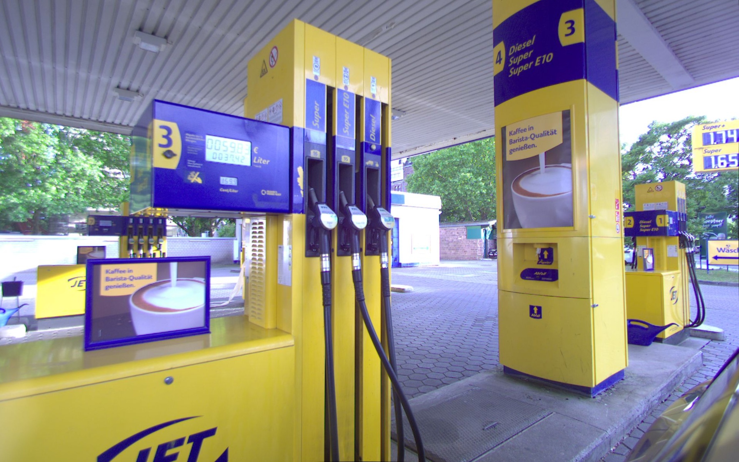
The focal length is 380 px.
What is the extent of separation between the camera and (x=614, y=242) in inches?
140

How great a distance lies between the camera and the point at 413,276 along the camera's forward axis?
676 inches

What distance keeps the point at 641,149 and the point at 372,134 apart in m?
26.8

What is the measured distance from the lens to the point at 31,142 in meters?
28.0

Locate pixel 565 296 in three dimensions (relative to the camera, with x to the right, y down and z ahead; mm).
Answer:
(5813, 1936, 11026)

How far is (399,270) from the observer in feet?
68.6

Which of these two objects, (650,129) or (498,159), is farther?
(650,129)

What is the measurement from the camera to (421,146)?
1353 centimetres

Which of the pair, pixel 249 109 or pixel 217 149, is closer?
pixel 217 149

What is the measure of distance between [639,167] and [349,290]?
22383mm

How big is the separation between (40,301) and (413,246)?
1976 cm

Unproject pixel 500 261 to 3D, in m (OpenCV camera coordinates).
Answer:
(1.35, 0.33, 3.80)

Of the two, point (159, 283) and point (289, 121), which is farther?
point (159, 283)

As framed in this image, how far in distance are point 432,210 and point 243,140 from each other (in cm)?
2461

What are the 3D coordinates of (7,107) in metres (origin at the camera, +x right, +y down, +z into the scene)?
(-9.00, -2.89, 9.64)

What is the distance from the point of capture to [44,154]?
27757mm

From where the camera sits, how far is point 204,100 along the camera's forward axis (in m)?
1.24

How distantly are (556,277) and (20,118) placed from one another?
1990 cm

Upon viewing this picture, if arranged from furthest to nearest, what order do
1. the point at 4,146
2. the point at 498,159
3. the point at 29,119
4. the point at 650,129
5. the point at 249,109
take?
the point at 4,146, the point at 650,129, the point at 29,119, the point at 498,159, the point at 249,109

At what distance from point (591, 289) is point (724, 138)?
10.1m

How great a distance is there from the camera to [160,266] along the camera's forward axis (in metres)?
7.81

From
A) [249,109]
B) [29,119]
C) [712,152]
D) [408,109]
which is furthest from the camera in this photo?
[712,152]

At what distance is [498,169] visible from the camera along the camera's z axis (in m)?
3.88
